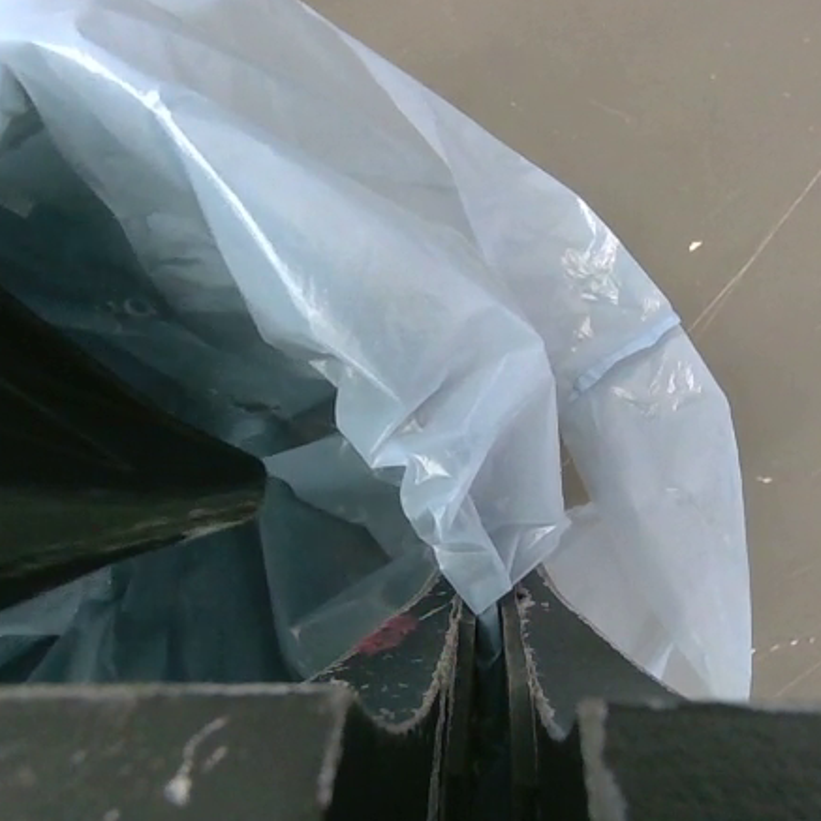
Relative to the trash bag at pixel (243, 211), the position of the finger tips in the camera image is lower.
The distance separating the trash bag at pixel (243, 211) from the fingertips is 0.08m.
